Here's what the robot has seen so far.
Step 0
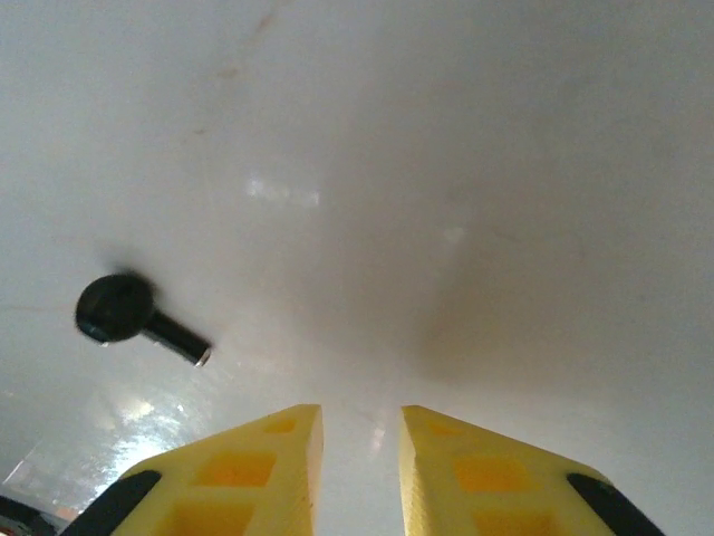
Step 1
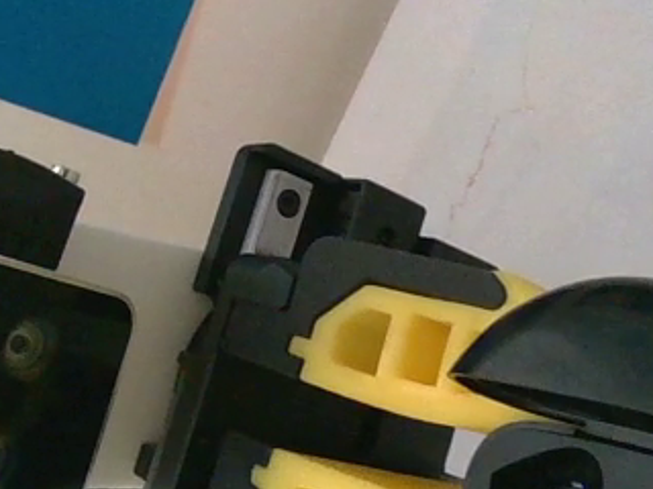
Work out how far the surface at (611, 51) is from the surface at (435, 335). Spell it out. Three hundred thirty-three millimetres.
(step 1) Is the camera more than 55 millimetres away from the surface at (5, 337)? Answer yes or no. Yes.
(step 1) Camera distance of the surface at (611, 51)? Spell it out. Four hundred eleven millimetres.
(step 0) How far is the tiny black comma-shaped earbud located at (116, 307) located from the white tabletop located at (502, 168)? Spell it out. Eighty-five millimetres.
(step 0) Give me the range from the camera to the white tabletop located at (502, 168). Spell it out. Sixty-two millimetres.
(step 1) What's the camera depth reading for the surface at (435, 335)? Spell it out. One hundred twenty-seven millimetres.
